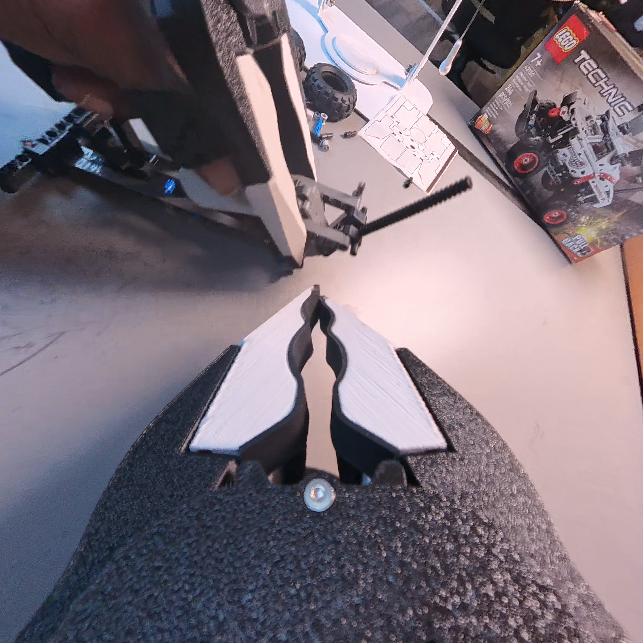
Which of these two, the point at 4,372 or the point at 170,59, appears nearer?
the point at 170,59

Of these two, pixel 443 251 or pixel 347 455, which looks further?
pixel 443 251

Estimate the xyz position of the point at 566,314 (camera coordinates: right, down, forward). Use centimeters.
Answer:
(30.8, -0.9, 33.8)

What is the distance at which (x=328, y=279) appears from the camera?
216mm

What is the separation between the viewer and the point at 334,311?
0.384ft

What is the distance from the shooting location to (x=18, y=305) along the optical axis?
0.448 ft

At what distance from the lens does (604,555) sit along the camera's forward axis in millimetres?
227

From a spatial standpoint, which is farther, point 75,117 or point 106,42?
point 75,117

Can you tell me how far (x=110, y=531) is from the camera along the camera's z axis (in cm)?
5.0

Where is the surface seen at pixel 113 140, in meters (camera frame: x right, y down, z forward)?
(-0.122, -0.106, 0.158)

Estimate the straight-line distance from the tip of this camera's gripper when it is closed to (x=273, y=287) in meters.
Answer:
0.056

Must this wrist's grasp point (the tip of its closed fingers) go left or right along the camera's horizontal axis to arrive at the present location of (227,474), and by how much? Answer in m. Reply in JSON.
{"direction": "left", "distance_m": 0.021}

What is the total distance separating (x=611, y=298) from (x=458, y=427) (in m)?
0.522

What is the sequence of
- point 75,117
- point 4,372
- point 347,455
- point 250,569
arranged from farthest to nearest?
point 75,117 > point 4,372 > point 347,455 > point 250,569

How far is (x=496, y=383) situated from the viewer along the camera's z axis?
0.249m

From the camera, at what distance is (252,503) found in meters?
0.050

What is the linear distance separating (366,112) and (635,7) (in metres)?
2.189

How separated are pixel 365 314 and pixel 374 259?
58 mm

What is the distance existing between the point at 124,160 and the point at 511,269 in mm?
385

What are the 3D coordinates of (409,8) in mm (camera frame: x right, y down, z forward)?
(788, -2814, 2428)

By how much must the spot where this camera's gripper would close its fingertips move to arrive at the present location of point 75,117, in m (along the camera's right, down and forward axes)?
(-0.147, -0.107, 0.008)

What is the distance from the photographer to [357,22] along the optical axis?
0.387 m

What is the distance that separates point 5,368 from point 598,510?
44.0cm

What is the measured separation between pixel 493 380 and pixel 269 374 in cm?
24.3

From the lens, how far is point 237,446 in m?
0.064

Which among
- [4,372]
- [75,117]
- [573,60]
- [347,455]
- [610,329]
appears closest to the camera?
[347,455]

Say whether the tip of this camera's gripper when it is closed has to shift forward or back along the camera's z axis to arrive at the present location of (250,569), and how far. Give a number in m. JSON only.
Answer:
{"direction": "back", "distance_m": 0.110}
